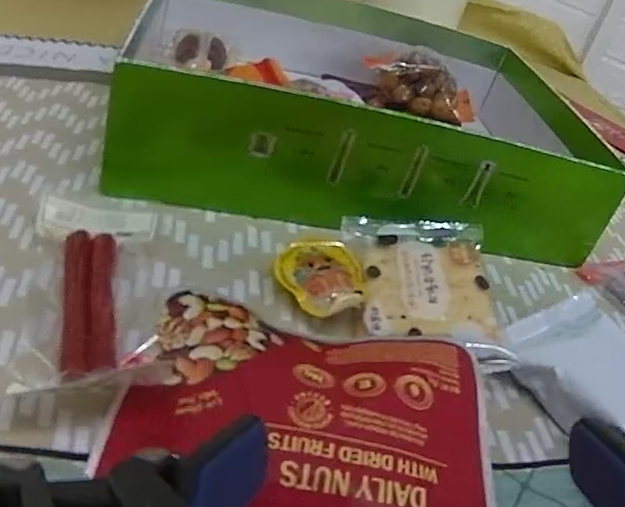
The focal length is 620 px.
how far away is the small yellow snack at (316, 277) from the red nut pouch at (345, 456)
I need it in m. Answer in a sentence.
Taking depth into account, the red nut pouch at (345, 456) and the small yellow snack at (316, 277) are 0.087 m apart.

Which one's nearer, the cracker packet at (419, 282) or the red nut pouch at (345, 456)? Answer in a sentence.
Between the cracker packet at (419, 282) and the red nut pouch at (345, 456), the lens is nearest to the red nut pouch.

the depth at the small yellow snack at (316, 277)? I need it in m. Answer in a sentence.
The small yellow snack at (316, 277) appears at a camera distance of 0.254 m.

Let me check the distance from the cracker packet at (419, 282) to pixel (532, 308). I need it in m. Answer in a sentence.
The distance separating the cracker packet at (419, 282) and pixel (532, 308) is roughly 0.078 m.

